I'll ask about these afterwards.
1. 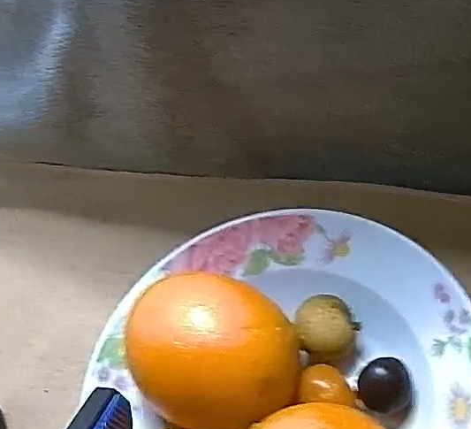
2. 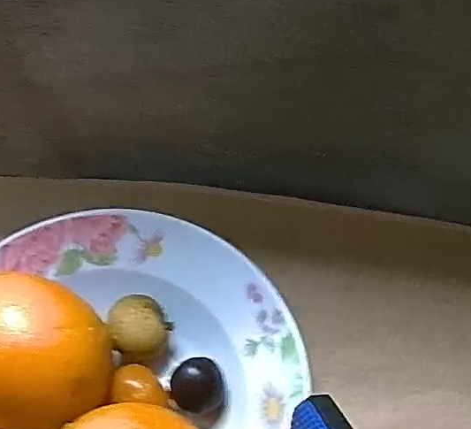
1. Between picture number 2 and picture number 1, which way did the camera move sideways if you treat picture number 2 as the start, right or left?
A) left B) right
A
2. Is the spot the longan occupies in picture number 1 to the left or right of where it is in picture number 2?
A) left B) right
B
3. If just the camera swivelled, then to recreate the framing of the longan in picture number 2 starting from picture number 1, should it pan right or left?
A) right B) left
A
